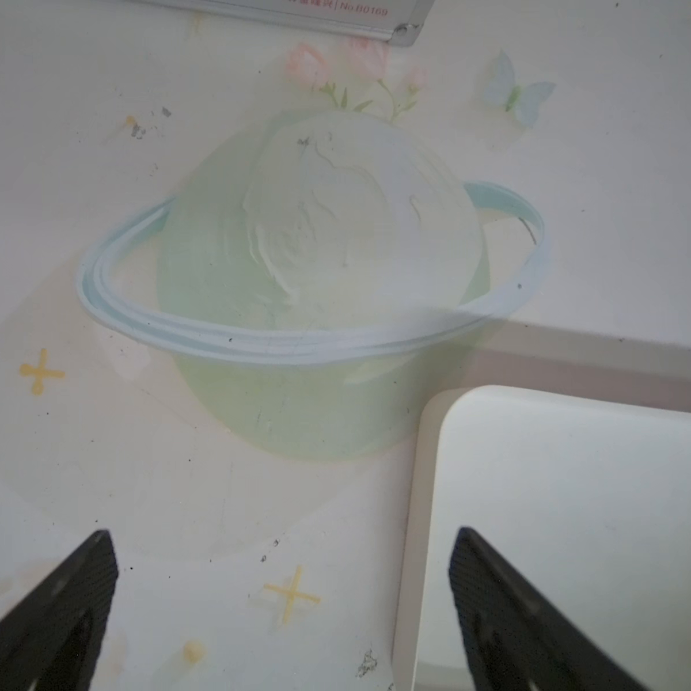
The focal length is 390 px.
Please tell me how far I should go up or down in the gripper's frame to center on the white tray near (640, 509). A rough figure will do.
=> 11 centimeters down.
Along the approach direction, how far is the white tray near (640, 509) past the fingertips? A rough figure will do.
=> 10 centimeters forward.
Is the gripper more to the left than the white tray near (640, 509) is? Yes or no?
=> yes
